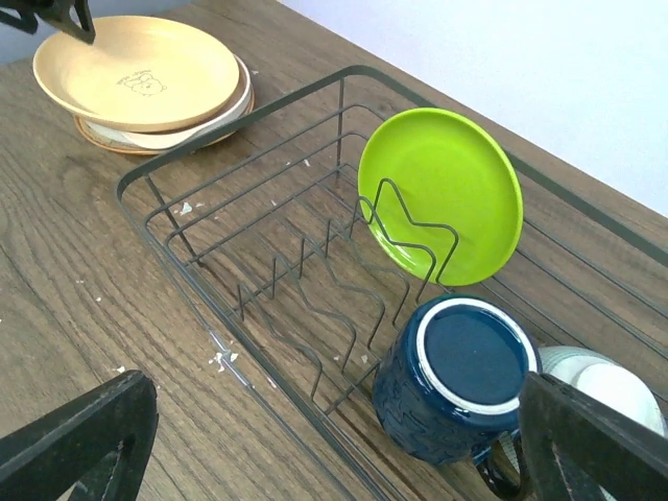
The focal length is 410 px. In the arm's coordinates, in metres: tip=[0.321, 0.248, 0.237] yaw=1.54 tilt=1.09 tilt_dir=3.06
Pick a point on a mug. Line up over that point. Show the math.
Mug: at (449, 381)
Spot straight below the gripper: (305, 500)
Offset right in the image ≈ 0.071 m
Offset up in the image ≈ 0.046 m
Image right, in the arm's axes = (cos(yaw), sin(yaw)) = (cos(1.54), sin(1.54)) = (0.031, 1.000)
Image up, in the arm's axes = (-sin(yaw), cos(yaw)) = (-1.000, 0.031)
Move = offset right × image right + offset up × image up = 0.071 × (0.031, 1.000) + 0.046 × (-1.000, 0.031) = (-0.044, 0.072) m
Target = tip + move = (0.321, 0.248) + (-0.044, 0.072) = (0.277, 0.320) m
Length of the move = √((-0.044)² + 0.072²) = 0.084 m
Lined up already (within 0.02 m)? 0.084 ≥ 0.02, so no
